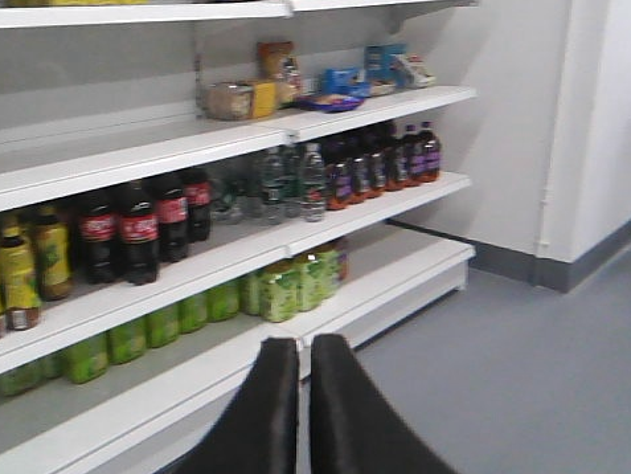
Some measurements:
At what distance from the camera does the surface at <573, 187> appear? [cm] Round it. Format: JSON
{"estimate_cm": 227}
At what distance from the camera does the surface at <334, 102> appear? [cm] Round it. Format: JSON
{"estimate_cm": 188}
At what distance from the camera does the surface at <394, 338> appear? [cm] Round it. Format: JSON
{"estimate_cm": 206}
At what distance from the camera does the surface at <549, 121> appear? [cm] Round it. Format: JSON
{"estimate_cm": 226}
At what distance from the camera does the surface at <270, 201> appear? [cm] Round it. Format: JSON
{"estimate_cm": 183}
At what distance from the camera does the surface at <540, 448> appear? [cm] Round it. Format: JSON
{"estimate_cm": 158}
